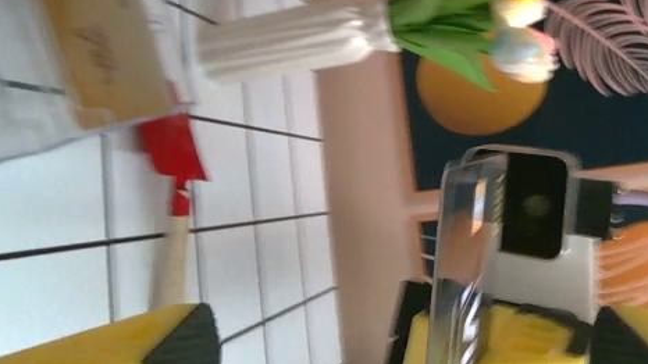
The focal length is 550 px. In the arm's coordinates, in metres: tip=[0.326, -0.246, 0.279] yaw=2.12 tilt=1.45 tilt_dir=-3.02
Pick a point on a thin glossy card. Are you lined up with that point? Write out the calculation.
Thin glossy card: at (458, 273)
Spot straight below the gripper: left of the picture
Offset right in the picture ≈ 0.016 m
Offset up in the picture ≈ 0.016 m
Picture right, in the arm's axes = (cos(yaw), sin(yaw)) = (cos(2.12), sin(2.12)) = (-0.522, 0.853)
Picture up, in the arm's axes = (-sin(yaw), cos(yaw)) = (-0.853, -0.522)
Move = offset right × picture right + offset up × picture up = 0.016 × (-0.522, 0.853) + 0.016 × (-0.853, -0.522) = (-0.022, 0.005) m
Target = tip + move = (0.326, -0.246) + (-0.022, 0.005) = (0.304, -0.241) m
Length of the move = √((-0.022)² + 0.005²) = 0.023 m
Lined up (within 0.02 m)? 0.023 ≥ 0.02, so no
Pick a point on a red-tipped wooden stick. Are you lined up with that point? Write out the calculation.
Red-tipped wooden stick: at (174, 171)
Spot straight below the gripper: left of the picture
Offset right in the picture ≈ 0.190 m
Offset up in the picture ≈ 0.199 m
Picture right, in the arm's axes = (cos(yaw), sin(yaw)) = (cos(2.12), sin(2.12)) = (-0.522, 0.853)
Picture up, in the arm's axes = (-sin(yaw), cos(yaw)) = (-0.853, -0.522)
Move = offset right × picture right + offset up × picture up = 0.190 × (-0.522, 0.853) + 0.199 × (-0.853, -0.522) = (-0.269, 0.058) m
Target = tip + move = (0.326, -0.246) + (-0.269, 0.058) = (0.057, -0.188) m
Length of the move = √((-0.269)² + 0.058²) = 0.275 m
Lined up (within 0.02 m)? 0.275 ≥ 0.02, so no
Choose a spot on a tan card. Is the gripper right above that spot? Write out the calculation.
Tan card: at (100, 36)
Spot straight below the gripper: left of the picture
Offset right in the picture ≈ 0.058 m
Offset up in the picture ≈ 0.194 m
Picture right, in the arm's axes = (cos(yaw), sin(yaw)) = (cos(2.12), sin(2.12)) = (-0.522, 0.853)
Picture up, in the arm's axes = (-sin(yaw), cos(yaw)) = (-0.853, -0.522)
Move = offset right × picture right + offset up × picture up = 0.058 × (-0.522, 0.853) + 0.194 × (-0.853, -0.522) = (-0.196, -0.052) m
Target = tip + move = (0.326, -0.246) + (-0.196, -0.052) = (0.130, -0.298) m
Length of the move = √((-0.196)² + (-0.052)²) = 0.203 m
Lined up (within 0.02 m)? 0.203 ≥ 0.02, so no
